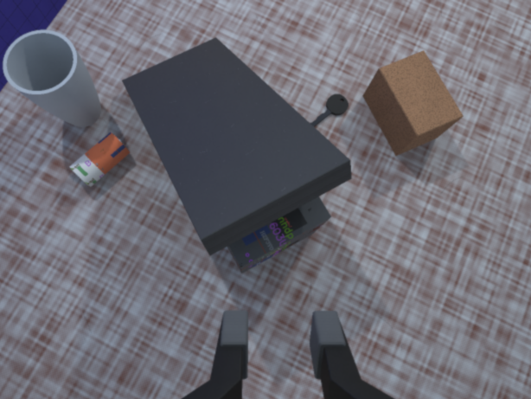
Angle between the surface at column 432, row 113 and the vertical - 90 deg
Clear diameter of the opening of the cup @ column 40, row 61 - 5 centimetres
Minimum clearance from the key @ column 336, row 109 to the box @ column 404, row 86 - 2 centimetres
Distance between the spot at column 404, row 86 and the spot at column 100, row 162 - 29 centimetres
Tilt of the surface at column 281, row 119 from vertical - 59 deg
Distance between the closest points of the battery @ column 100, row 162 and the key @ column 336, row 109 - 18 centimetres
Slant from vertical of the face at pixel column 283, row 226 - 90 deg
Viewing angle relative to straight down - 14 deg
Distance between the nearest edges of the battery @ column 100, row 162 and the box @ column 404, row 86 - 25 centimetres
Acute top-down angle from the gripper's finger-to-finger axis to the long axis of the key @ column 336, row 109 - 40 deg
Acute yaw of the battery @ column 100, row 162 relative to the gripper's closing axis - 46 deg
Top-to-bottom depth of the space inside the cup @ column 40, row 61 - 8 centimetres
